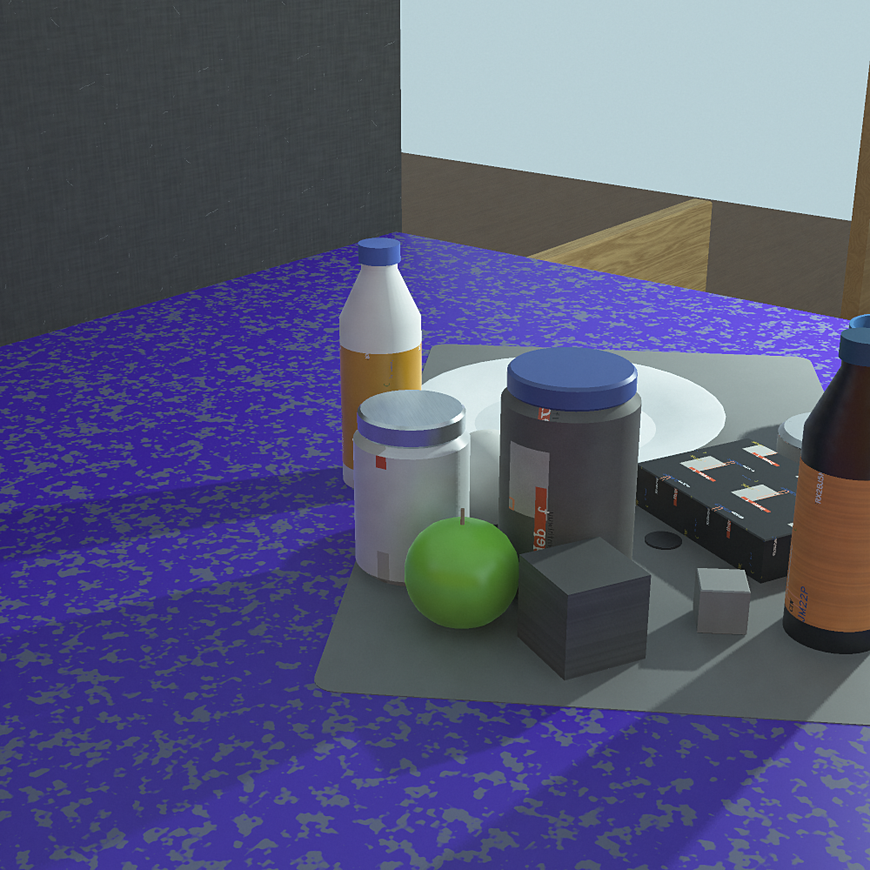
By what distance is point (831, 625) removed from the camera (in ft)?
2.668

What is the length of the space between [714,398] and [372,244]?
1.124ft

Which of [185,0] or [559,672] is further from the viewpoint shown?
[185,0]

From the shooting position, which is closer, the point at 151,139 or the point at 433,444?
the point at 433,444

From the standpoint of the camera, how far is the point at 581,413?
81.3cm

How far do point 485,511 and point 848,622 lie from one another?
0.837 ft

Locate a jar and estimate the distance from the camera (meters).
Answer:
(569, 449), 0.817 meters

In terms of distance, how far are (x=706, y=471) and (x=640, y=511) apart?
0.180 feet

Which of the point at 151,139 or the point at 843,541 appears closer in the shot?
the point at 843,541

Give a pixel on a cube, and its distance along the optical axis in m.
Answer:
[721,601], 0.831 m

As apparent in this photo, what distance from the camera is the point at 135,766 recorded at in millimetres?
716

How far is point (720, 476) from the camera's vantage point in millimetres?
980

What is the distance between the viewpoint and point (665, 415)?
45.52 inches

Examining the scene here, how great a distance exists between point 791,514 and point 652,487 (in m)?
0.106

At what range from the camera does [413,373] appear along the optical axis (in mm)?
1008

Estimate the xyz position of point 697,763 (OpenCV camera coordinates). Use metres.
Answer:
(0.135, 0.169, 0.719)

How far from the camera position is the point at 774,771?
0.713 meters

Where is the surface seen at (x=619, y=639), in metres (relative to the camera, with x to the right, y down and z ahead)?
(0.105, 0.117, 0.799)

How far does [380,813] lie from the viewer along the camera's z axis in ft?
2.234
